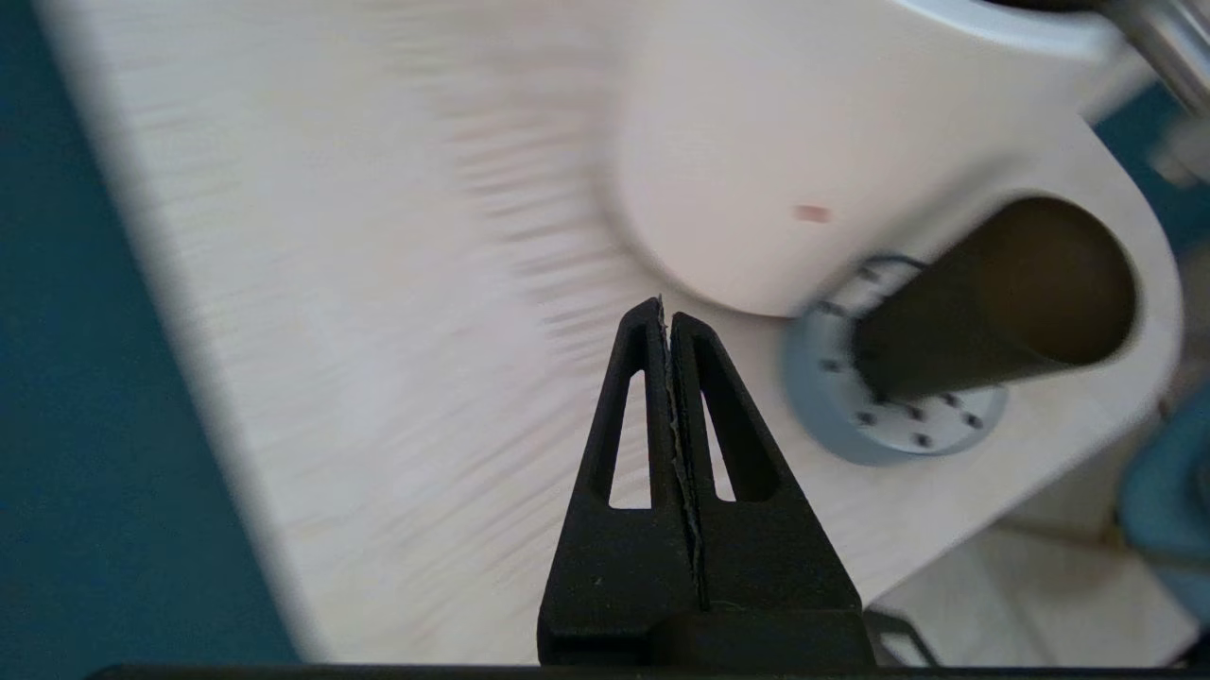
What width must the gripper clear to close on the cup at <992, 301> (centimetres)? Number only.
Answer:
6.9
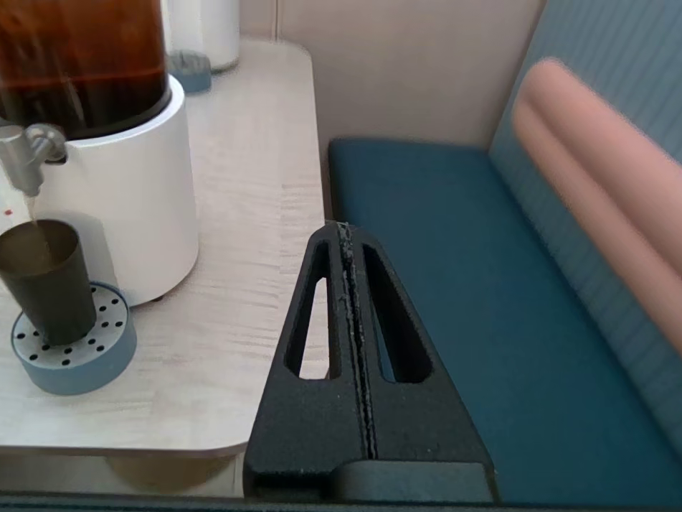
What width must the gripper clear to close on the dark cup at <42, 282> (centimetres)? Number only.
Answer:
7.0
